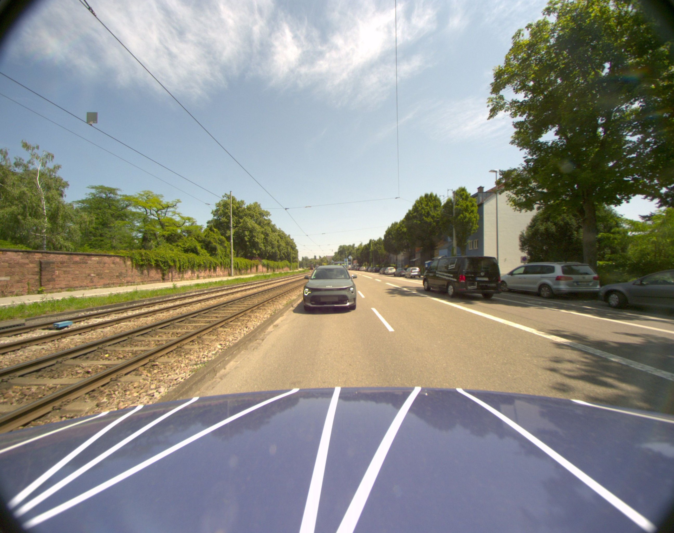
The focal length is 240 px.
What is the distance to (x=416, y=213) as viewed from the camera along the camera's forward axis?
1516 inches

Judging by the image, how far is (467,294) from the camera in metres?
9.52

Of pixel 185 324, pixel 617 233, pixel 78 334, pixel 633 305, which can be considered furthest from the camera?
pixel 617 233

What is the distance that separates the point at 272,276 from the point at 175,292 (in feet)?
62.9

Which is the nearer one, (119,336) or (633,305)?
(119,336)

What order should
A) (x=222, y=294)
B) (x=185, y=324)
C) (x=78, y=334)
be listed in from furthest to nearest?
1. (x=222, y=294)
2. (x=185, y=324)
3. (x=78, y=334)

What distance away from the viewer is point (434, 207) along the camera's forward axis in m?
38.2

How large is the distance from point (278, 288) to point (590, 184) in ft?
60.4

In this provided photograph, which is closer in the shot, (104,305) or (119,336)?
(119,336)

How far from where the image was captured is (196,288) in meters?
15.2

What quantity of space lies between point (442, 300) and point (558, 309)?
3971 mm

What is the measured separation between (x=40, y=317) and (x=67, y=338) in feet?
9.64

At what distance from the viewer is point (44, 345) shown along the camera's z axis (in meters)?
5.01

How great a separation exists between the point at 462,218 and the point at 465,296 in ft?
69.1

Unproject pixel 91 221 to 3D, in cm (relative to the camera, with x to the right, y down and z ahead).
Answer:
(-2759, -533, 2643)

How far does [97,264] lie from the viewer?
14.2 meters

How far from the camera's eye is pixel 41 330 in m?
6.15

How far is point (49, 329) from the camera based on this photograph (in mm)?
6338

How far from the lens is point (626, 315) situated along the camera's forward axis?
8.03 m

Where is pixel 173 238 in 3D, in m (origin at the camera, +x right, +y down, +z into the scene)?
(-28.85, -5.29, 41.36)

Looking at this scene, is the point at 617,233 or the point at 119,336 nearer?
the point at 119,336

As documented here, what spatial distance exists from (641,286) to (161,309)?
17.3 metres

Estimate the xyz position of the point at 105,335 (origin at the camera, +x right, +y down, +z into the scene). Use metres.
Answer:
(-5.99, 1.71, 6.08)
